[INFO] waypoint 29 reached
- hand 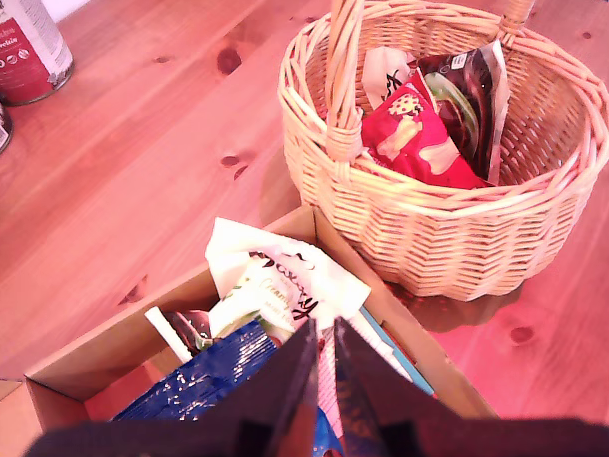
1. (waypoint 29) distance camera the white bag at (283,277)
11.0 in
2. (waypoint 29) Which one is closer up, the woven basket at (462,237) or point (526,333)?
The woven basket at (462,237)
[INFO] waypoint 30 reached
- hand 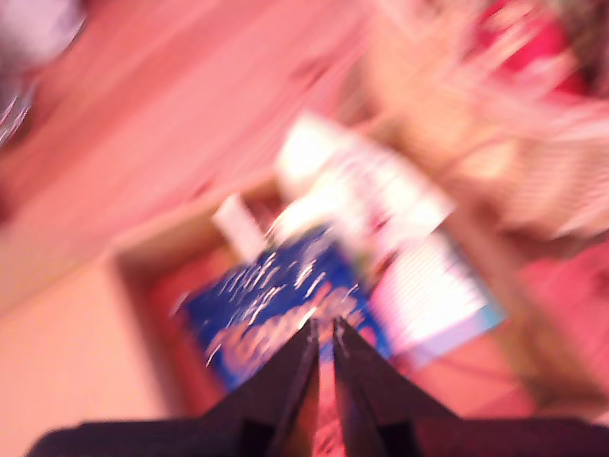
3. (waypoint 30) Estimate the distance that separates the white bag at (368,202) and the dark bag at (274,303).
3.2 in
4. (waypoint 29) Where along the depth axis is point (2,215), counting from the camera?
15.5 in
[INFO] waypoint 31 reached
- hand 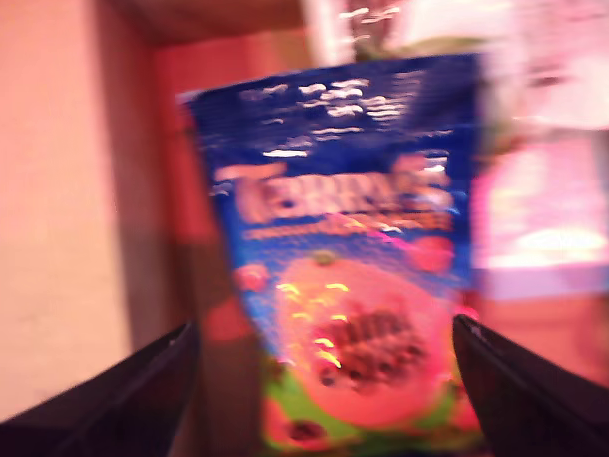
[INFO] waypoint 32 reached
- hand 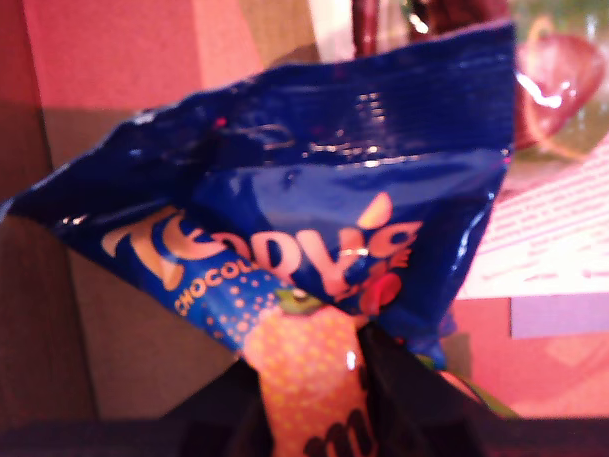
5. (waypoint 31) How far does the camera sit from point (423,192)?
6.7 in
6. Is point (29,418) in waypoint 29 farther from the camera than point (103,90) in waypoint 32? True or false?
True
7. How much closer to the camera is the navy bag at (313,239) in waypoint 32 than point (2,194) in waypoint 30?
10.3 in
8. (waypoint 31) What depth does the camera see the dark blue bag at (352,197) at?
6.8 in
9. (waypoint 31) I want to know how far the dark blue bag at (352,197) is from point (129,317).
3.5 in
